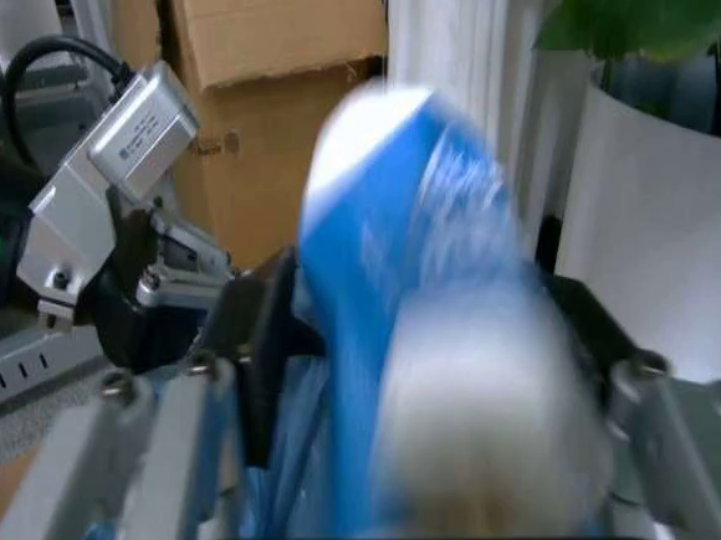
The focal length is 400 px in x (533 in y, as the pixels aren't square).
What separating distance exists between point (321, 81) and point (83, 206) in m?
0.604

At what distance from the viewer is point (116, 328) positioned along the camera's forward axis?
0.533 ft

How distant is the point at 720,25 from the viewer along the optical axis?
0.565 ft

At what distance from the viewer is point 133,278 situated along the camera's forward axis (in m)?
0.164

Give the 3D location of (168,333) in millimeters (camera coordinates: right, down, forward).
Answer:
(-86, 21, 177)

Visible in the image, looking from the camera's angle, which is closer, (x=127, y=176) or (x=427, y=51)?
(x=127, y=176)

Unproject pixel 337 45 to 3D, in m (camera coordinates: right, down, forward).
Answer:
(-0.037, -0.272, 0.644)

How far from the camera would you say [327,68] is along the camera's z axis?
2.317 feet

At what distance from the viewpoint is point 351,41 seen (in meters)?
0.654

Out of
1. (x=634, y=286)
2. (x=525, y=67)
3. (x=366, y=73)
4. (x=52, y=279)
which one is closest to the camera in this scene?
(x=52, y=279)

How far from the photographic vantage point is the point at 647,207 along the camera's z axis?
390 millimetres

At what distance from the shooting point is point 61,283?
0.155 meters

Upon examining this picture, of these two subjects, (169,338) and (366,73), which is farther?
(366,73)

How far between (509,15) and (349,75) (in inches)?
11.40

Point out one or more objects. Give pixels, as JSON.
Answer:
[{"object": "wrapper", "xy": [417, 279]}]

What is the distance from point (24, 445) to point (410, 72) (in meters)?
0.788

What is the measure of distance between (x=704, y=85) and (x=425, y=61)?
33.7 centimetres

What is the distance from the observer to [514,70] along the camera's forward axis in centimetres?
58.9
